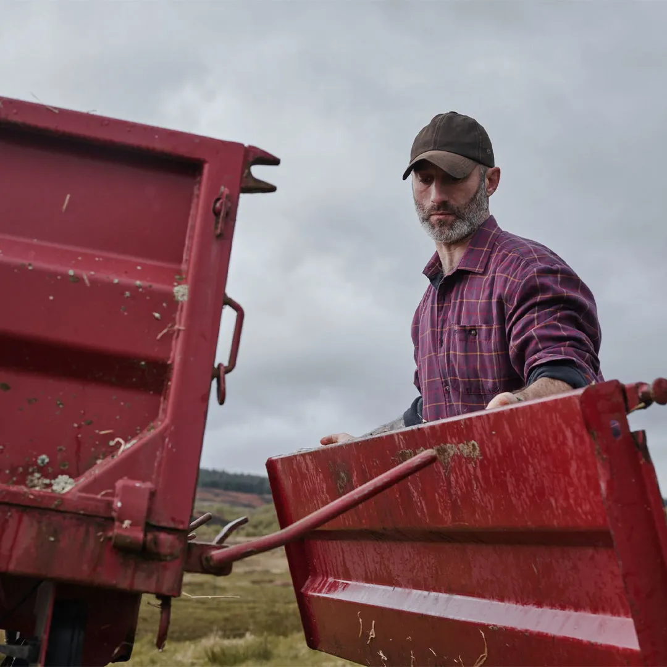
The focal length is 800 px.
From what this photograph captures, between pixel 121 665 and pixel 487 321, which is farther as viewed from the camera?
pixel 121 665

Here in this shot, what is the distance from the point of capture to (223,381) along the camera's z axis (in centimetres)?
238

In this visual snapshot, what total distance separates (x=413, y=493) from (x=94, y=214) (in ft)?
4.61

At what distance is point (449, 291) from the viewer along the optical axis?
398cm

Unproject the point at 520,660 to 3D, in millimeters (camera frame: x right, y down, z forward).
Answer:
(566, 988, 2424)

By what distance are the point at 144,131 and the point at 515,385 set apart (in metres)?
1.93

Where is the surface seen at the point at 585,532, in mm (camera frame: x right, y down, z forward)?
(670, 529, 2131)

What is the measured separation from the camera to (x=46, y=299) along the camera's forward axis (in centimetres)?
232

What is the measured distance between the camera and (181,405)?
7.51ft

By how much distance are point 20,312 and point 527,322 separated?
6.36 feet

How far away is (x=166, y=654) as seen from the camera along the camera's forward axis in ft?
23.3

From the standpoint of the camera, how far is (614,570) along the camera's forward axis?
2.07m

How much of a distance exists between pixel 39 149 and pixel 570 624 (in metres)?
2.09

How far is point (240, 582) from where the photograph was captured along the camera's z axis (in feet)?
48.6

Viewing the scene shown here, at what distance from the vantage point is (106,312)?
234cm

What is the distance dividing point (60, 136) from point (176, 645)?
20.6ft

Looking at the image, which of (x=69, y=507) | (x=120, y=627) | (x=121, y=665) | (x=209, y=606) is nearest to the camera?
(x=69, y=507)

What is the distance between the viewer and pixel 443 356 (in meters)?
3.87

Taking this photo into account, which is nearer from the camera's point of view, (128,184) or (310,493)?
(128,184)

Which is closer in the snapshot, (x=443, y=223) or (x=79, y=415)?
(x=79, y=415)

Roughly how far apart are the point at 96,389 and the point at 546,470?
1301 mm

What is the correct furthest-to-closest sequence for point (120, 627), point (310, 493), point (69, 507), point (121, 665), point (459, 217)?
point (121, 665)
point (459, 217)
point (310, 493)
point (120, 627)
point (69, 507)

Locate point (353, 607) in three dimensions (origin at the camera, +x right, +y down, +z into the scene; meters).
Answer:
(0.08, 1.14, 3.33)
